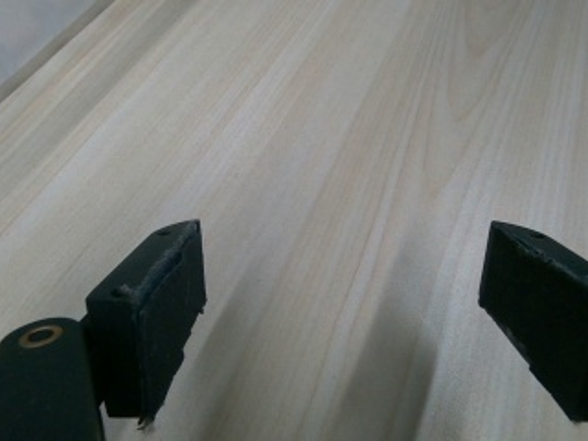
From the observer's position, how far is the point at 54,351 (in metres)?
0.06

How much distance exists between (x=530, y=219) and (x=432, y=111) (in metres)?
0.06

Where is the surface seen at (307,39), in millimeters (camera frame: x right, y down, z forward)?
(6, -80, 175)

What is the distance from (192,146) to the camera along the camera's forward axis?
0.14 m

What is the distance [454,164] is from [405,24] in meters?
0.08

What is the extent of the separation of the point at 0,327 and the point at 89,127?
0.236 feet

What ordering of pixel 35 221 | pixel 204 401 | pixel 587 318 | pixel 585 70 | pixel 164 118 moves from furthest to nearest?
pixel 585 70 → pixel 164 118 → pixel 35 221 → pixel 204 401 → pixel 587 318

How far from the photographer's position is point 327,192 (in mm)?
140

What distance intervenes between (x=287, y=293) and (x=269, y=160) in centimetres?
4.9

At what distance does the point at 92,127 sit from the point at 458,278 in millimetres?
138

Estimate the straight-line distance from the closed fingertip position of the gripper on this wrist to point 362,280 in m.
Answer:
0.02

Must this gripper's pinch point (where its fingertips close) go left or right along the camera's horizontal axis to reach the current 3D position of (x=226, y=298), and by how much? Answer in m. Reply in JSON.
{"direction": "left", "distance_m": 0.034}

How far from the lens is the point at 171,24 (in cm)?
17.4

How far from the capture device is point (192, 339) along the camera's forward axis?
0.378 feet

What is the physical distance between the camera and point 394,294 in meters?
0.12

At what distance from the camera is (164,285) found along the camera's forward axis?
0.232 feet

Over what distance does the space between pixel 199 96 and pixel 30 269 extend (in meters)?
0.08

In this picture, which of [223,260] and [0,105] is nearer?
[223,260]

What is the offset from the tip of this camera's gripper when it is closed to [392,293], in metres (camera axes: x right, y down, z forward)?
(0.017, 0.015, 0.012)

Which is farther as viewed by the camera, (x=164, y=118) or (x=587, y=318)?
(x=164, y=118)

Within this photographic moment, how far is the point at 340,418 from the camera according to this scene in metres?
0.11

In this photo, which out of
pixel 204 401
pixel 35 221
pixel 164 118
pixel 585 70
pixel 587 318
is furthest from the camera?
pixel 585 70

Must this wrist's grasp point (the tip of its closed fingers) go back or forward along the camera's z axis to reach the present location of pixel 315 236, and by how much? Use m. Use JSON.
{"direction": "forward", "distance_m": 0.019}

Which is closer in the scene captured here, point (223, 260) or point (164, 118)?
point (223, 260)

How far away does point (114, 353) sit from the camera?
2.56 inches

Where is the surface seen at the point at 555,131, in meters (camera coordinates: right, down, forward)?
(0.108, -0.037, 0.160)

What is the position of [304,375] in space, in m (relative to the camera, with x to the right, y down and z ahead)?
(0.003, 0.044, 0.112)
